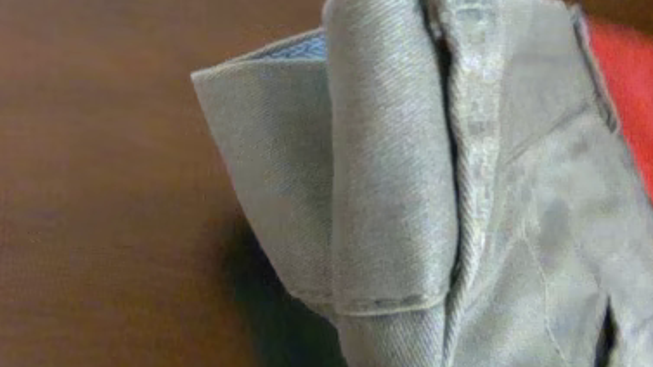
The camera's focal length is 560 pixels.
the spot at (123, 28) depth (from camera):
253 mm
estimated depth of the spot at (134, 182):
236 mm
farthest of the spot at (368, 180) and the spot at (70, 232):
The spot at (70, 232)
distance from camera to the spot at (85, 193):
228 mm
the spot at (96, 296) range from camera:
219 mm
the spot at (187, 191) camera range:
244 mm
